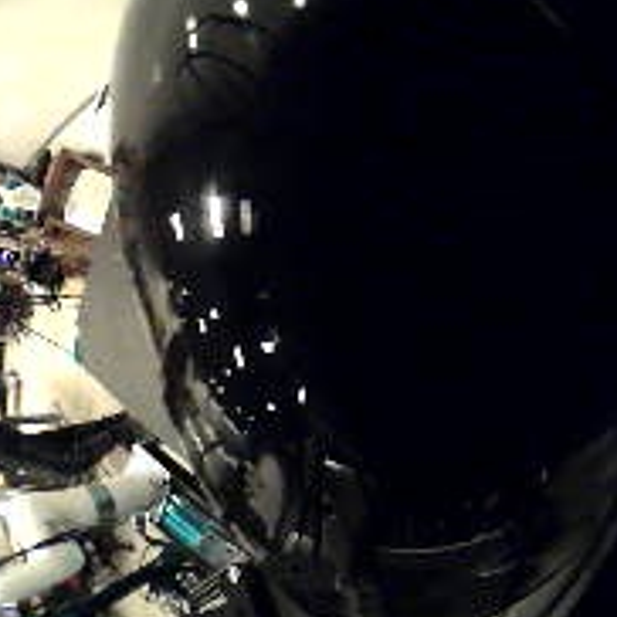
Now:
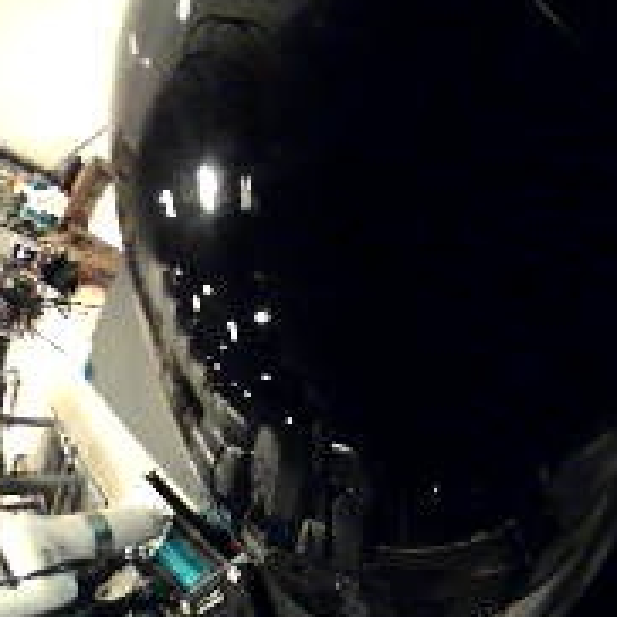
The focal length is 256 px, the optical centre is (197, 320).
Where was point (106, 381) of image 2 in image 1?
[95, 358]
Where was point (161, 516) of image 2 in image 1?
[161, 481]
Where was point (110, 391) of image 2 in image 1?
[99, 368]
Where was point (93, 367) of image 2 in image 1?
[82, 348]
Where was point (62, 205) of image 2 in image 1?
[36, 199]
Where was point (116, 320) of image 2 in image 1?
[101, 304]
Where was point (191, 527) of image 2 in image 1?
[189, 487]
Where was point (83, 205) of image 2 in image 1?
[56, 196]
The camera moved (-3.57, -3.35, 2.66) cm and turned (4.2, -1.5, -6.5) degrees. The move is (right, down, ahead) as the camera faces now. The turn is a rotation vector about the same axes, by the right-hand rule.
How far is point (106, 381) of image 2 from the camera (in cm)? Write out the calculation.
Match in image 1: (95, 358)
Lens distortion: small
Corrected for the turn = (95, 358) rotated by (-4.2, 1.5, 6.5) degrees = (97, 365)
Disparity in y = 365 - 381 = -16 px
Pixels from centre = 365 - 320 = 45 px
Depth = (focal length * move down - pixels from centre * move ahead) / disparity = (256 * (-3.35) - 45 * 2.66) / (-16) = (-857.6 - 119.7) / (-16) = -977.3 / (-16) = 61.1 cm
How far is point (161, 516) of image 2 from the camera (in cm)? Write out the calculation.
Match in image 1: (161, 481)
Lens distortion: too large to triangulate
Depth by eye: about 47.5 cm
